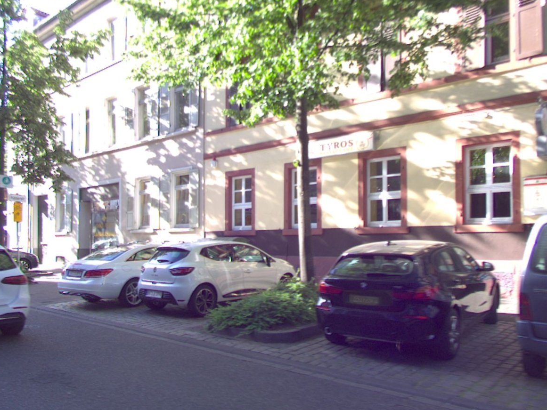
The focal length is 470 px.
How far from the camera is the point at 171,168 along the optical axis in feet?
62.9

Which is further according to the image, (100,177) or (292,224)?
(100,177)

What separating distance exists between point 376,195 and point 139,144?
1163 cm

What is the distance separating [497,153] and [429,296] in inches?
398

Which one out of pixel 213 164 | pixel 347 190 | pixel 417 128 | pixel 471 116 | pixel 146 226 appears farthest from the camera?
pixel 146 226

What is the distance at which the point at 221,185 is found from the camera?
1721 centimetres

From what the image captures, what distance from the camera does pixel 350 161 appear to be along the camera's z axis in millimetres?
13763

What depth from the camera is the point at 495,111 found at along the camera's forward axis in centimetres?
1139

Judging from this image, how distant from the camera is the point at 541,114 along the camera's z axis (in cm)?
978

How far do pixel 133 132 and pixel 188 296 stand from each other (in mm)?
13948

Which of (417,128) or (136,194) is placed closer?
(417,128)

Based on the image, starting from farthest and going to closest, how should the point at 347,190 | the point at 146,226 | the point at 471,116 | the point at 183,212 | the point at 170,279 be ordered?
the point at 146,226 > the point at 183,212 > the point at 347,190 > the point at 471,116 > the point at 170,279

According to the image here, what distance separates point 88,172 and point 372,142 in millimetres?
15816

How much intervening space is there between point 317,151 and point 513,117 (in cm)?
535

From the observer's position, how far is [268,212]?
15675 mm

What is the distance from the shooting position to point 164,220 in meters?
19.2

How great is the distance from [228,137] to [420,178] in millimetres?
7390

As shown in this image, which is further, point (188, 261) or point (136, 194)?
point (136, 194)

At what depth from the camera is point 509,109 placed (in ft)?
36.6

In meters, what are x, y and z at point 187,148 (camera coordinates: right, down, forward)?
(-3.41, -2.14, 18.58)

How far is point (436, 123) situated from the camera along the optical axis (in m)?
12.2

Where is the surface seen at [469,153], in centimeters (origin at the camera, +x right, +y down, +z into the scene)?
(483, -123, 1188)

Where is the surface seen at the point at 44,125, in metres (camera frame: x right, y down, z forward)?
(-8.57, -2.86, 17.44)
